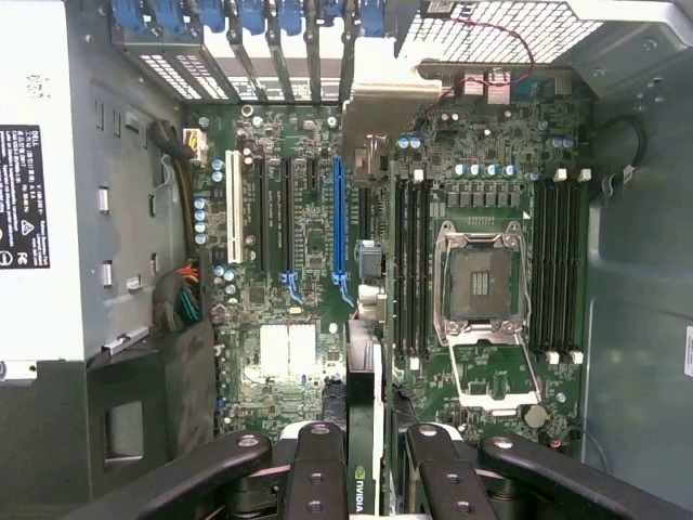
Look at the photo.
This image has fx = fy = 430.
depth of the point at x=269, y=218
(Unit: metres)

The camera is 0.341 m from the point at x=269, y=218.

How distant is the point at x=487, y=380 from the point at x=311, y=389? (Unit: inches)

Somewhere around 5.9 in.

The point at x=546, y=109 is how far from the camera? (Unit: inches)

Approximately 13.6 in.

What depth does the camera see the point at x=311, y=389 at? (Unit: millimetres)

It's 353 mm away.

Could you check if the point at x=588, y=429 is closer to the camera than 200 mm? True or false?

false

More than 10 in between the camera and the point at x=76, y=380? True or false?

false

